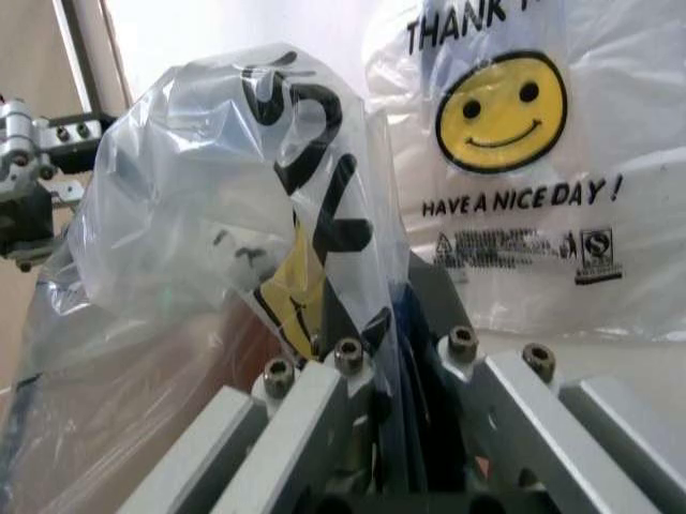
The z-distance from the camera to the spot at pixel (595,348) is thirty-five centimetres.
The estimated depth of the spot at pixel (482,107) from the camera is thirty-six centimetres.
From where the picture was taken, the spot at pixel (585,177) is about thirty-two centimetres away.
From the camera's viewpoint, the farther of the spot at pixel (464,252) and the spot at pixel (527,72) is the spot at pixel (464,252).
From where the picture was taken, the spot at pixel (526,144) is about thirty-four centimetres away.
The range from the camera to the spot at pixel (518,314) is thirty-nine centimetres.
